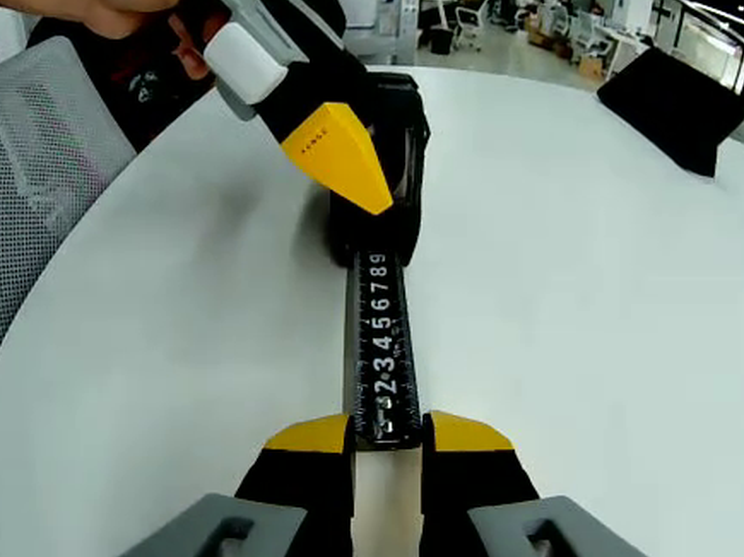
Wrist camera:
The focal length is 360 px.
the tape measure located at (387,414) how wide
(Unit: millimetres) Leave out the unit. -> 21
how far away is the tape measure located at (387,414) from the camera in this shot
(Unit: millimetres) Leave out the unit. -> 111
